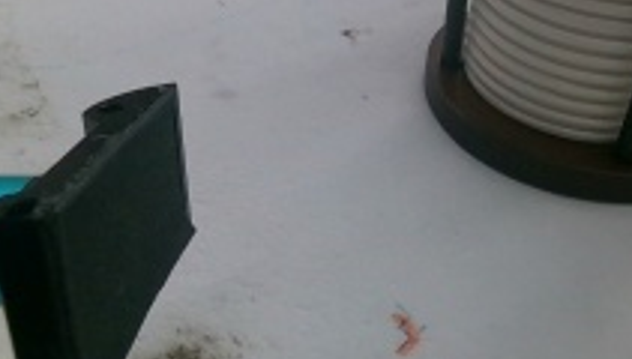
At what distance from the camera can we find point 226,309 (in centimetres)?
15.9

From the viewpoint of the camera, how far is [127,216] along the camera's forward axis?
87 millimetres

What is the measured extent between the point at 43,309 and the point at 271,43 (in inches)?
7.49

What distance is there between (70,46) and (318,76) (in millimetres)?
94

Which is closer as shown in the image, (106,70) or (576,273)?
(576,273)

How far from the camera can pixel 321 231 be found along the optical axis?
0.18 m

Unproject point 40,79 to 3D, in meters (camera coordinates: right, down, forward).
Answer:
(-0.094, -0.035, 0.229)

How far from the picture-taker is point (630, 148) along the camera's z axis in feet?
0.58

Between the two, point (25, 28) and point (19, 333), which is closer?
point (19, 333)

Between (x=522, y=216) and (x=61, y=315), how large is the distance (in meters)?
0.14

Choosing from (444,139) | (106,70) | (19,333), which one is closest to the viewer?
(19,333)

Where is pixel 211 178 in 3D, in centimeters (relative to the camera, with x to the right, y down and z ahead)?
(-3.0, -0.1, 19.3)

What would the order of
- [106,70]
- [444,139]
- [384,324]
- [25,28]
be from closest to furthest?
[384,324] < [444,139] < [106,70] < [25,28]

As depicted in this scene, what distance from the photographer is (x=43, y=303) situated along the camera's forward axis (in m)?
0.07

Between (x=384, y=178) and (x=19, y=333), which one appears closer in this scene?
(x=19, y=333)

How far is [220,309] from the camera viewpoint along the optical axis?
0.520 feet

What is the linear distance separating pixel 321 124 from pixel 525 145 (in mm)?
65

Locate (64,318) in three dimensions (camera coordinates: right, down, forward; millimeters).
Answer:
(-26, 15, 73)

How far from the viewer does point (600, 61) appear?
0.17 m

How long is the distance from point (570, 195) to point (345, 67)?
94 millimetres

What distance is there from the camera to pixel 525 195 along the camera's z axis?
0.19 meters

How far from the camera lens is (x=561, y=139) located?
18.8cm

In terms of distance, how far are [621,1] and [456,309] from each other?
90 mm
